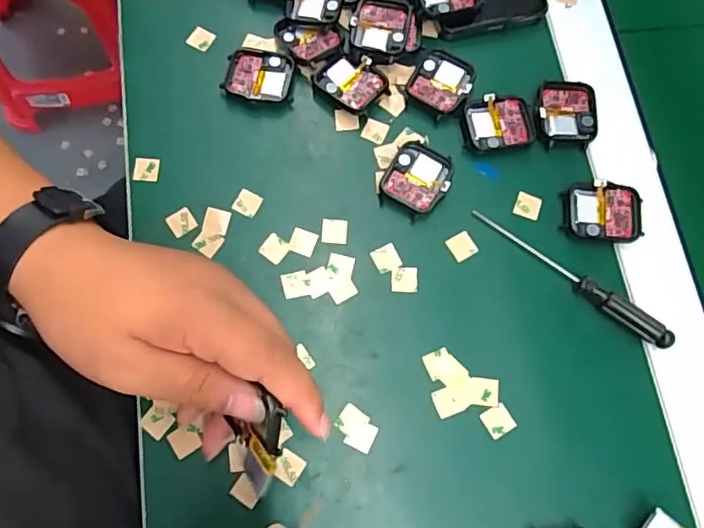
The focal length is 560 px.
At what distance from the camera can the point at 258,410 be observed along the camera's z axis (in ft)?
0.83

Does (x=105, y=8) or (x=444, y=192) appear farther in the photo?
(x=105, y=8)

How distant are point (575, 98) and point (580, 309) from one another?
14.0 cm

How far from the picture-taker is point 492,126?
369 millimetres

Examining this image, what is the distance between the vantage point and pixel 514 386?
33.3 centimetres

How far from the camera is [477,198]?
359 millimetres

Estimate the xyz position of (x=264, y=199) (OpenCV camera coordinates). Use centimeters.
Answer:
(-5.7, -4.1, 35.1)

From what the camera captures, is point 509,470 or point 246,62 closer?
point 509,470

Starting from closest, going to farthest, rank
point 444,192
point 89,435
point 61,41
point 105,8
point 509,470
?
point 89,435 < point 509,470 < point 444,192 < point 105,8 < point 61,41

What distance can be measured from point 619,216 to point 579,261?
0.04 m

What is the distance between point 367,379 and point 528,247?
13.0 cm

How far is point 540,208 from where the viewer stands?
0.36 metres

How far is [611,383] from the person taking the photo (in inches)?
13.16

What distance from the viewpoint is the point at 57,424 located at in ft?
0.89

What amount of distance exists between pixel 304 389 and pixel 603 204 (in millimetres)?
228

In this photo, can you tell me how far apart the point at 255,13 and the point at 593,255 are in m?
0.28

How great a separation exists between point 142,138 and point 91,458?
196 mm

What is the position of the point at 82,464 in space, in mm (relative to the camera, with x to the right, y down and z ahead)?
(-139, 103, 278)

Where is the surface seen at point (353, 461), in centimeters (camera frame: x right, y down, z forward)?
(0.0, 11.1, 31.6)

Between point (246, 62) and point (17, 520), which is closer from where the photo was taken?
point (17, 520)

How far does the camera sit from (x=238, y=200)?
13.73 inches

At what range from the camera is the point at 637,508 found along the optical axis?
30.9 cm

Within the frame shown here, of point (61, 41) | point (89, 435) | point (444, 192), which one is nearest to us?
point (89, 435)
